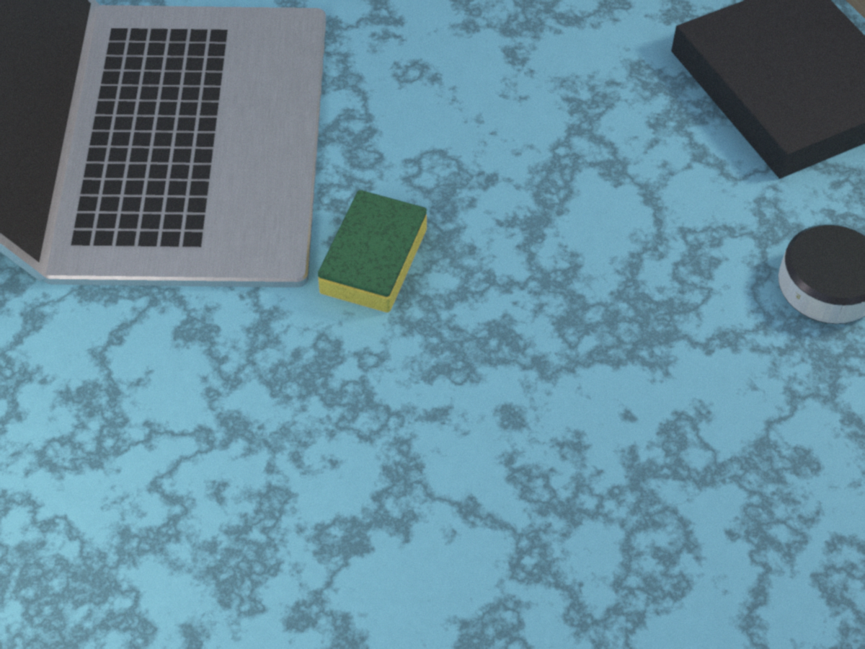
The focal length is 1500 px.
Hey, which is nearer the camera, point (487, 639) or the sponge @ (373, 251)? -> point (487, 639)
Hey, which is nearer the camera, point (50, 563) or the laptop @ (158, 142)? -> point (50, 563)
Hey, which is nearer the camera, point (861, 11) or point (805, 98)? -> point (805, 98)
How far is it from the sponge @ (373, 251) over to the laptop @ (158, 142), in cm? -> 24 cm
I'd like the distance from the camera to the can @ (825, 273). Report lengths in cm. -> 124 cm
